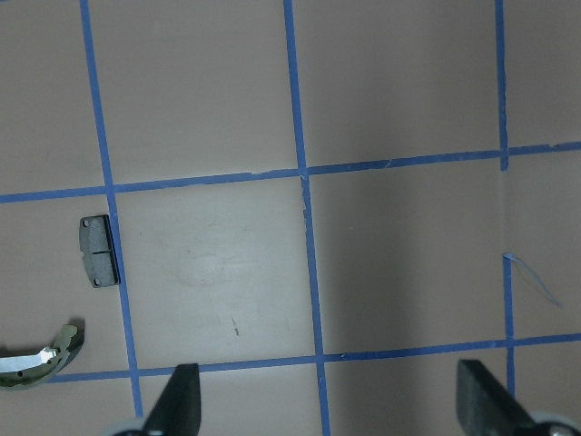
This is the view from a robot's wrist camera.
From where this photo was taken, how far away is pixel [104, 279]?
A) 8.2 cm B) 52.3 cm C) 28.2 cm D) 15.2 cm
B) 52.3 cm
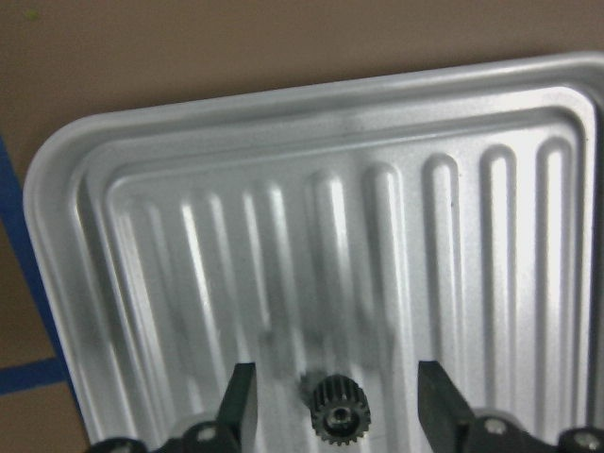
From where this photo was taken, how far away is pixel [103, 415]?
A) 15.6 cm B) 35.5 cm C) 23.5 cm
A) 15.6 cm
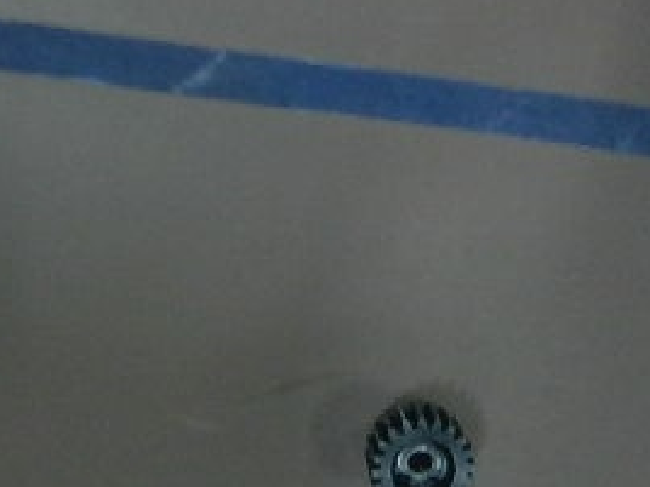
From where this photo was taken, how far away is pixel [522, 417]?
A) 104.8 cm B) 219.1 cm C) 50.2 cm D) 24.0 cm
D) 24.0 cm
